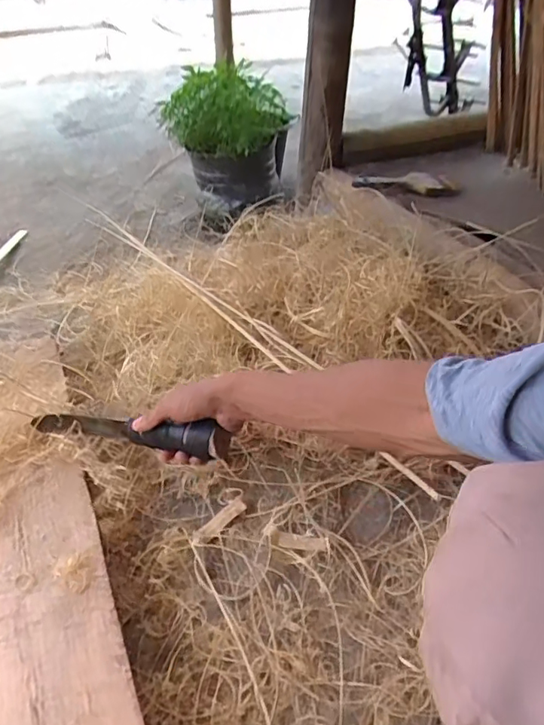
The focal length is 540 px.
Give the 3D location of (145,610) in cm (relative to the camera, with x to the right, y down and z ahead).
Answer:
(-14.9, 29.2, 63.3)

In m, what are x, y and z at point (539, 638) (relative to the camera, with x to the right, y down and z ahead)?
(0.083, 0.085, 0.166)

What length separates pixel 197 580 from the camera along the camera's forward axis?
665mm

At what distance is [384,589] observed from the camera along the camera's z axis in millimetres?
645

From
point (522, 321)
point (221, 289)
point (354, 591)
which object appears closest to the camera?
point (354, 591)

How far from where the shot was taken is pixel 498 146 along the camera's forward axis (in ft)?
4.308

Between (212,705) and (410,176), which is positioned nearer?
(212,705)

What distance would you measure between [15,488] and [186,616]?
26.4 centimetres

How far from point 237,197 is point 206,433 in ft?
3.063

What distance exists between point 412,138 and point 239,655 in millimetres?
1207

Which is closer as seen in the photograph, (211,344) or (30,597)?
(30,597)

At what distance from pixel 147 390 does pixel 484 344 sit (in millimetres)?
516

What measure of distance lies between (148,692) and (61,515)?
217 mm

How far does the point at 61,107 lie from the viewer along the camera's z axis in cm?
227.5

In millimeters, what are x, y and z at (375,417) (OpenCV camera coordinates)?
(85, 45, 442)

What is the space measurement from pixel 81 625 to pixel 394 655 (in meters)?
0.329

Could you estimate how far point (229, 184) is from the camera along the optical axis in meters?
1.368

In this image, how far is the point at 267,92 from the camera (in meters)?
1.294

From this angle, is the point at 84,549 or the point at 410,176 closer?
the point at 84,549

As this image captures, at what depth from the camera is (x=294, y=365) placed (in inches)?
32.14

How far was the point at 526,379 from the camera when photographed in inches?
11.96

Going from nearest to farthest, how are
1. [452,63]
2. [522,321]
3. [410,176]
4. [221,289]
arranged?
1. [522,321]
2. [221,289]
3. [410,176]
4. [452,63]

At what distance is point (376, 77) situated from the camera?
93.62 inches
